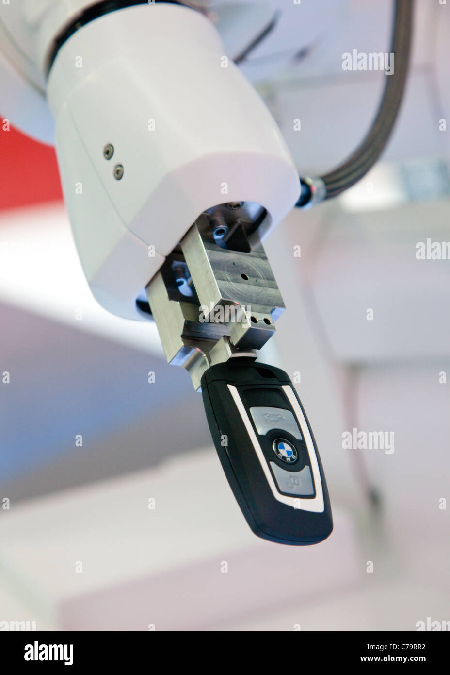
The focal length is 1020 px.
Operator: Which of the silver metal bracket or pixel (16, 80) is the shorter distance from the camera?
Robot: The silver metal bracket
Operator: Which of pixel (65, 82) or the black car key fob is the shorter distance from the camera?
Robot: The black car key fob
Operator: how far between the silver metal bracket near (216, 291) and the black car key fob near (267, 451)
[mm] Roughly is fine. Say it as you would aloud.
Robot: Sixty-five millimetres
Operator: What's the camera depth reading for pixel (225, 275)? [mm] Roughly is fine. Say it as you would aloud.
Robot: Three hundred ninety-four millimetres
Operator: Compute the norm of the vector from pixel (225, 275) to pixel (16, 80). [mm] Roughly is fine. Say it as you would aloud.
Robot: One hundred fifty-three millimetres
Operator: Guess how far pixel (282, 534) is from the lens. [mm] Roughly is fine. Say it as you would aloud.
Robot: Three hundred fifty-one millimetres
